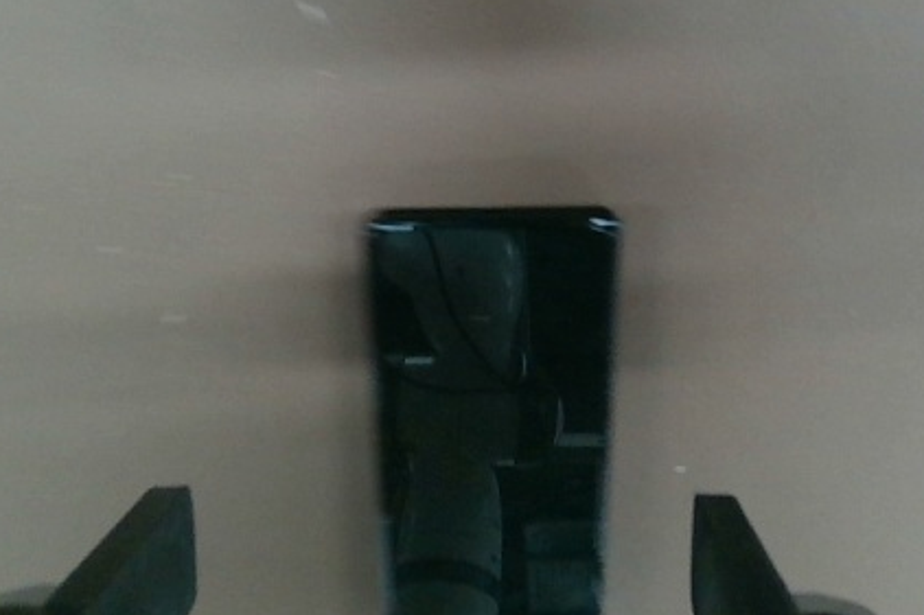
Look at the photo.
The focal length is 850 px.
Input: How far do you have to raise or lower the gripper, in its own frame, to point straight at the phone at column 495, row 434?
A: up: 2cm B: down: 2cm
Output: B
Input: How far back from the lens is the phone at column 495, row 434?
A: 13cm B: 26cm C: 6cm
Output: B
